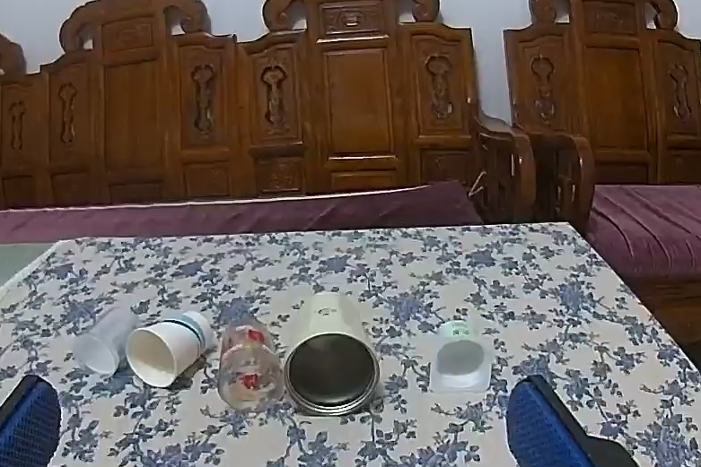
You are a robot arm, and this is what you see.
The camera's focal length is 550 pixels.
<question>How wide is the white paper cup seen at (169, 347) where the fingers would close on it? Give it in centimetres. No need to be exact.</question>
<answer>6</answer>
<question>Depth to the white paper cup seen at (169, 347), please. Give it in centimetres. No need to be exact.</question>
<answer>57</answer>
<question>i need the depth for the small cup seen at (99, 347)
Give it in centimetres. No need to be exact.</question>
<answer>61</answer>
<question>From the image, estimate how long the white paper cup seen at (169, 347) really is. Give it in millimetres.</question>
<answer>103</answer>
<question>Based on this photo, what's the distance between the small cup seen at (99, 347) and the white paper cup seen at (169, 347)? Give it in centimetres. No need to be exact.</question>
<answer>10</answer>
